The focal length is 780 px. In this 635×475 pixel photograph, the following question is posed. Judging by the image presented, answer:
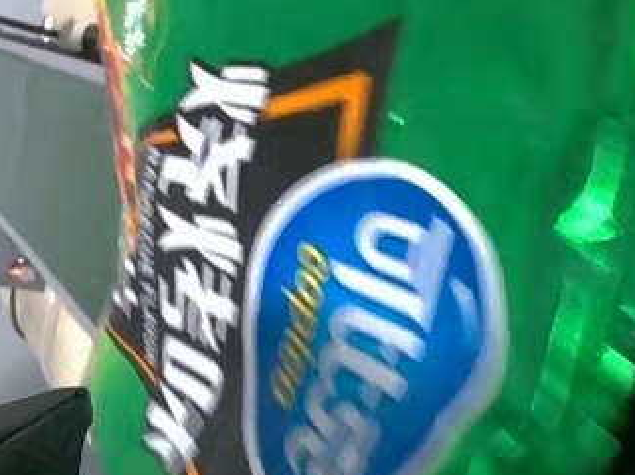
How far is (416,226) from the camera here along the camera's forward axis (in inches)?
3.50

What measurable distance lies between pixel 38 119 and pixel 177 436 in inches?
10.96

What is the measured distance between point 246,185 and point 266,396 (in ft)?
0.113

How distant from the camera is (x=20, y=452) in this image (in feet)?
0.253

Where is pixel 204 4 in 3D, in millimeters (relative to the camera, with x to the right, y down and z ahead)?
(-20, -40, 142)

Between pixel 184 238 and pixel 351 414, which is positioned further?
pixel 184 238

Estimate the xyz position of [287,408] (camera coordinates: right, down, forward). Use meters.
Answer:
(-0.004, 0.025, 0.110)

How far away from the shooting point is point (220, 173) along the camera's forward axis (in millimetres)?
135

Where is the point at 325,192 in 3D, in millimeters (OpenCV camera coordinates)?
(1, -6, 106)

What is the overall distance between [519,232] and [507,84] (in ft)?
0.047

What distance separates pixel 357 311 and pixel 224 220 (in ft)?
0.140

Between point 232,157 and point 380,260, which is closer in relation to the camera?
point 380,260

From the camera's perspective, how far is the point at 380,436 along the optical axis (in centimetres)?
9.0

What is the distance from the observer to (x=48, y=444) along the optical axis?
8.5 cm

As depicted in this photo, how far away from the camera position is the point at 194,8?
0.473 feet

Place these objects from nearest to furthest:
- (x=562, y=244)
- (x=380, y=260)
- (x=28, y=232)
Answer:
1. (x=562, y=244)
2. (x=380, y=260)
3. (x=28, y=232)

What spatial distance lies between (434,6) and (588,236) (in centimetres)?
3.3

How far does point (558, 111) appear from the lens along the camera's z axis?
73mm

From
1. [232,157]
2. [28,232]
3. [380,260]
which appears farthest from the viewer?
[28,232]

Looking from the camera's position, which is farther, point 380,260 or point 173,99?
point 173,99

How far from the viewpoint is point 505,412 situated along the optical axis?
77mm

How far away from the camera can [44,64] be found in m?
0.381
